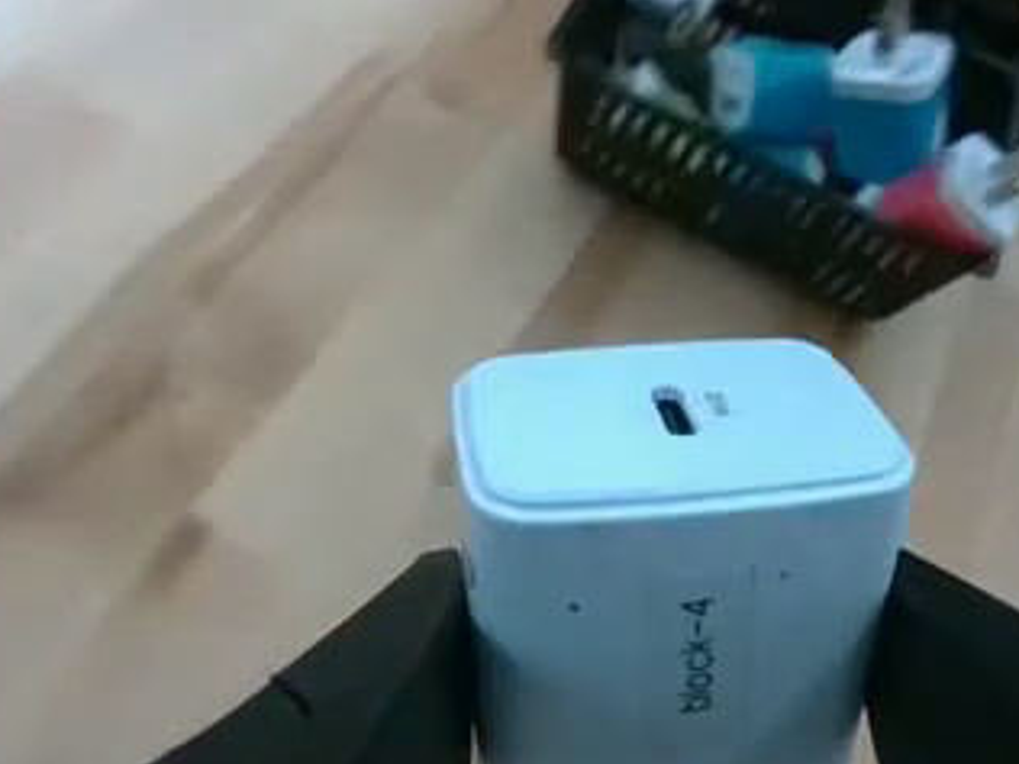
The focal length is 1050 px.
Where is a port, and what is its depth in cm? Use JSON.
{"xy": [678, 414], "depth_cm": 9.2}
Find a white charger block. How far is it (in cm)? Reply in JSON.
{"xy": [678, 591], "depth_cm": 8.2}
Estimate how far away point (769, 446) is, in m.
0.086
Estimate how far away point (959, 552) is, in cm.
32.5
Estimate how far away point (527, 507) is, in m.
0.079
